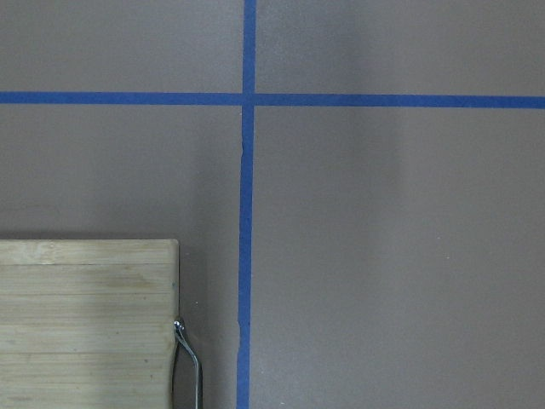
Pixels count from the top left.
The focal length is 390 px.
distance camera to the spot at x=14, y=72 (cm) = 33
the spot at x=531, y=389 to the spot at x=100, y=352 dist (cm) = 35
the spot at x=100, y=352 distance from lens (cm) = 30
